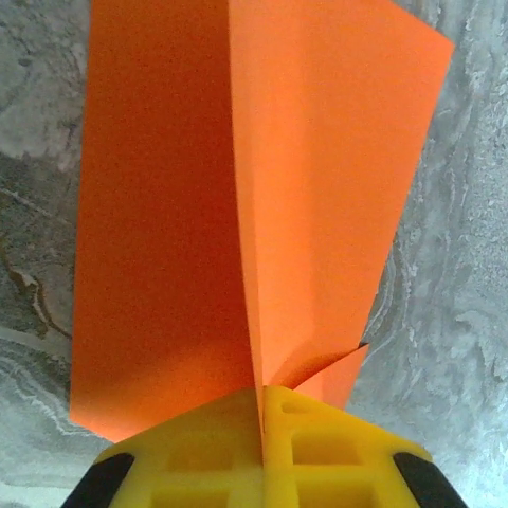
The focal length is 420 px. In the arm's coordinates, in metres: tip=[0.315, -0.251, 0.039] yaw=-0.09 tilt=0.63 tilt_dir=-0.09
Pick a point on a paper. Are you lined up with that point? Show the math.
Paper: at (260, 191)
Where the gripper would land if lowered straight down: (215, 364)
Gap right in the image ≈ 0.015 m
Gap up in the image ≈ 0.044 m
Image right, in the arm's axes = (cos(yaw), sin(yaw)) = (cos(-0.09), sin(-0.09)) = (0.996, -0.090)
Image up, in the arm's axes = (-sin(yaw), cos(yaw)) = (0.090, 0.996)
Move = gap right × image right + gap up × image up = 0.015 × (0.996, -0.090) + 0.044 × (0.090, 0.996) = (0.019, 0.042) m
Goal = tip + move = (0.315, -0.251) + (0.019, 0.042) = (0.334, -0.209) m
Distance to move = √(0.019² + 0.042²) = 0.046 m
Lined up (within 0.02 m)? 0.046 ≥ 0.02, so no
